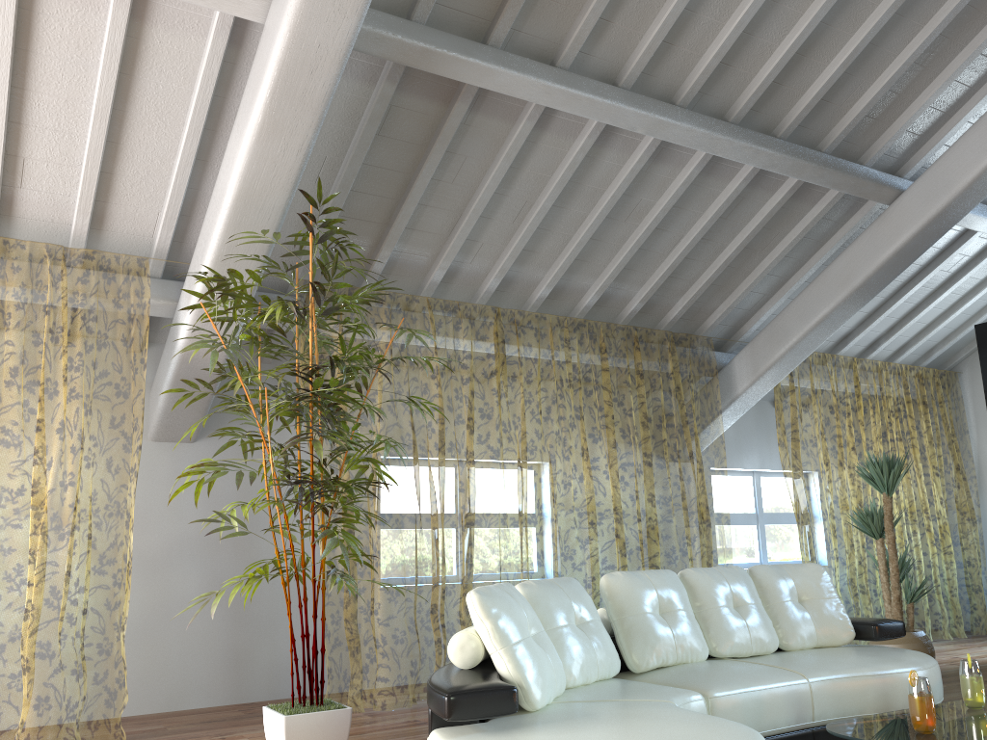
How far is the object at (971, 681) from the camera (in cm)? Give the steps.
Edges: (968, 654), (975, 708)
Physical span ~ 19.7 cm
Apparent span = sqrt((975 - 968)**2 + (708 - 654)**2) = 54 px
Focal length ~ 850 px
Distance from the camera = focal length * physical span / apparent span = 850 * 19.7 / 54 = 310.1 cm
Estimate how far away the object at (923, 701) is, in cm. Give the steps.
Edges: (915, 670), (923, 733)
Physical span ~ 20.1 cm
Apparent span = sqrt((923 - 915)**2 + (733 - 670)**2) = 64 px
Distance from the camera = focal length * physical span / apparent span = 850 * 20.1 / 64 = 267.0 cm
